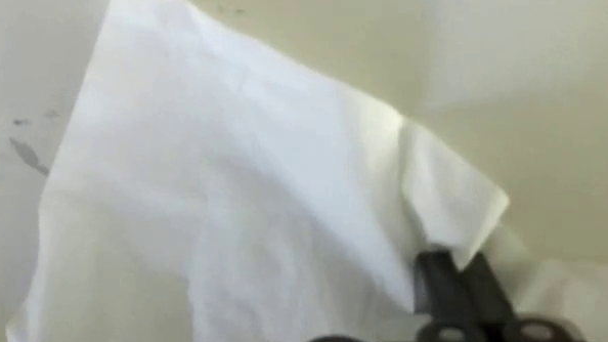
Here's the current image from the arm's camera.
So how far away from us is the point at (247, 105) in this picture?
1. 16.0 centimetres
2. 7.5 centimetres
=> 1
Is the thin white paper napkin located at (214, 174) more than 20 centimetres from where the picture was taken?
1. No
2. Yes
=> 1
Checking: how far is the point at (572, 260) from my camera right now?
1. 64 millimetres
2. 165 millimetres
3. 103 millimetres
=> 2
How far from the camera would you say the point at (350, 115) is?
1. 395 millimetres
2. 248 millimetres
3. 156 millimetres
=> 3
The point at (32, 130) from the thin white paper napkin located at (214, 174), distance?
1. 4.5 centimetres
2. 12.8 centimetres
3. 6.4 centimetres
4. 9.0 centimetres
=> 1
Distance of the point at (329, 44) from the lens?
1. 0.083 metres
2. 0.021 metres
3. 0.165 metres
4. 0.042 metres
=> 3
